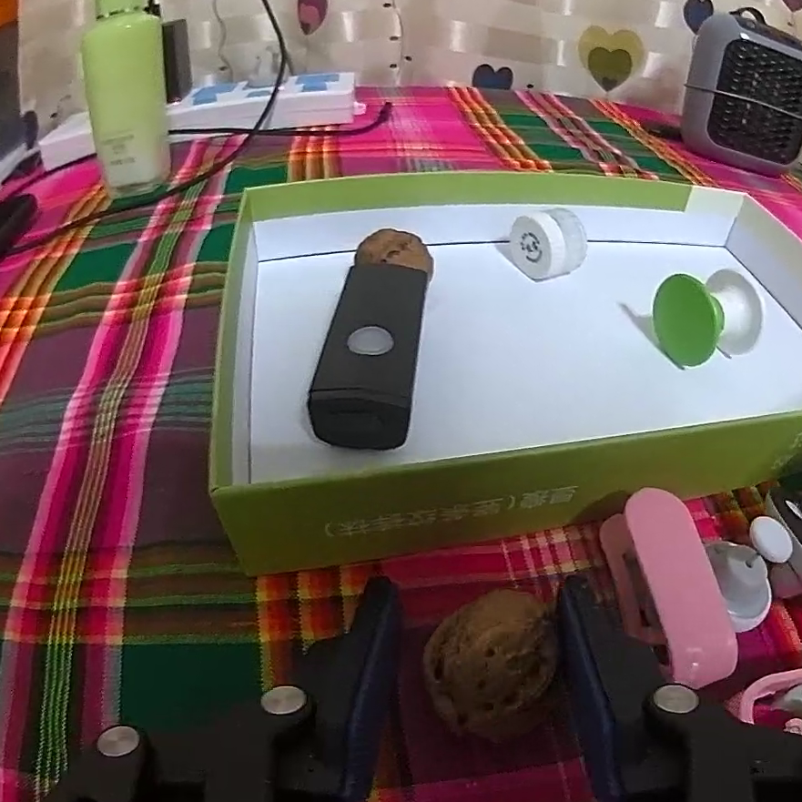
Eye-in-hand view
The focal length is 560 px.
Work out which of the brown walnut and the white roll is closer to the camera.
the brown walnut
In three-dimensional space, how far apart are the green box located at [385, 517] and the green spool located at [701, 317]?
approximately 12.8 centimetres
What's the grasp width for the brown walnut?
approximately 2.6 centimetres
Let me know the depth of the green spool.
approximately 17.7 centimetres
